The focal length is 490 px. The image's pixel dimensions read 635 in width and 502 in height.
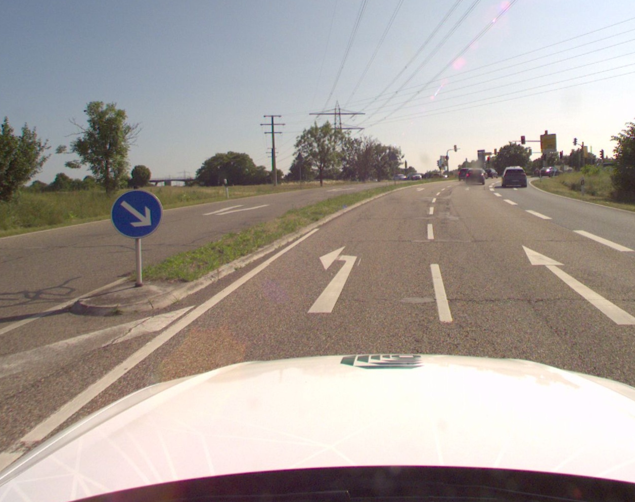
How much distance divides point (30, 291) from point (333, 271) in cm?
405

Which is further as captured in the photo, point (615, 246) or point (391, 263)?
point (615, 246)

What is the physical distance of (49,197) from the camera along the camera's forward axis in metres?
22.3

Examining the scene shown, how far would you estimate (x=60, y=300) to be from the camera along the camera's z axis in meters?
6.60

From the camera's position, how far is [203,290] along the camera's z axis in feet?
22.1

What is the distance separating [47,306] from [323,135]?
5000cm

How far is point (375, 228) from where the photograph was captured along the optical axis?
1308cm

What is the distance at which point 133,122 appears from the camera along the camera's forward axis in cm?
2504

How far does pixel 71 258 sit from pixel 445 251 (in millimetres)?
6966

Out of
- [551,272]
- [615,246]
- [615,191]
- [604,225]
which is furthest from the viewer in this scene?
[615,191]

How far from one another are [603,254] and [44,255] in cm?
1062

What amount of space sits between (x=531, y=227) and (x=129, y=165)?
20071 mm

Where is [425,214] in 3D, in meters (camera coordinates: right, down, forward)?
(3.75, -1.22, 16.36)

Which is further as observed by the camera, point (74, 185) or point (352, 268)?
point (74, 185)

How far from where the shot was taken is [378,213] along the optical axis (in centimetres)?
1739

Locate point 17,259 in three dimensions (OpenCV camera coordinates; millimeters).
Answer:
(-5552, 60, 10163)

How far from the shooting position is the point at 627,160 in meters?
21.8

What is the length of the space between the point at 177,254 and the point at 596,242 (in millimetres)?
7944

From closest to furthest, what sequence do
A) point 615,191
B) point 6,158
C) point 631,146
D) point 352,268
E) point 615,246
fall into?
1. point 352,268
2. point 615,246
3. point 6,158
4. point 631,146
5. point 615,191

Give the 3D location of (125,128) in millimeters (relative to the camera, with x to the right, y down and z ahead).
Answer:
(-9653, -6297, 25836)

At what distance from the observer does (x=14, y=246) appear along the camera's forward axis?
472 inches

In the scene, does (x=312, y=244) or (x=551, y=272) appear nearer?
(x=551, y=272)

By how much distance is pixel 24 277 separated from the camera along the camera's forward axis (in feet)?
27.1
